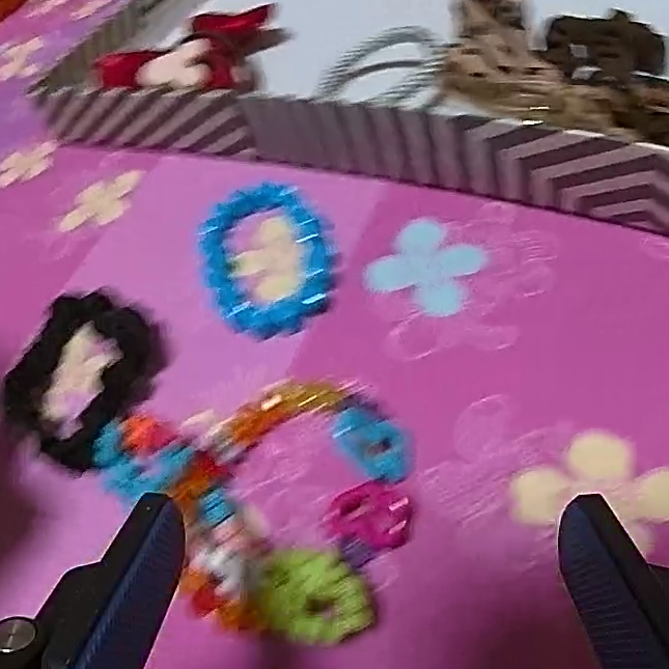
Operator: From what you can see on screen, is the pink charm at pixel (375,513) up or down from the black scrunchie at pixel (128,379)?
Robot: down
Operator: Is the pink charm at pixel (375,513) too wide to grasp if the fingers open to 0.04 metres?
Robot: nope
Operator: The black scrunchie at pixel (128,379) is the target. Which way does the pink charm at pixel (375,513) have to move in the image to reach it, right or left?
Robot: left
